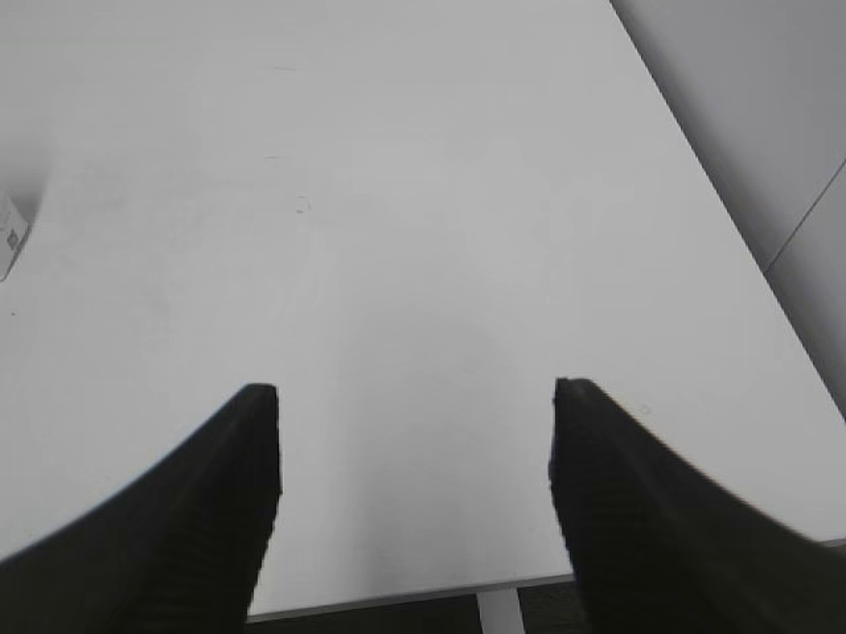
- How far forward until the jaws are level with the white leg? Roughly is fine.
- Something like 13 cm.
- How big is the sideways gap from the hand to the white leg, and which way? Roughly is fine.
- My estimate is 4 cm right.
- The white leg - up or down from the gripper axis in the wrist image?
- Should be down.
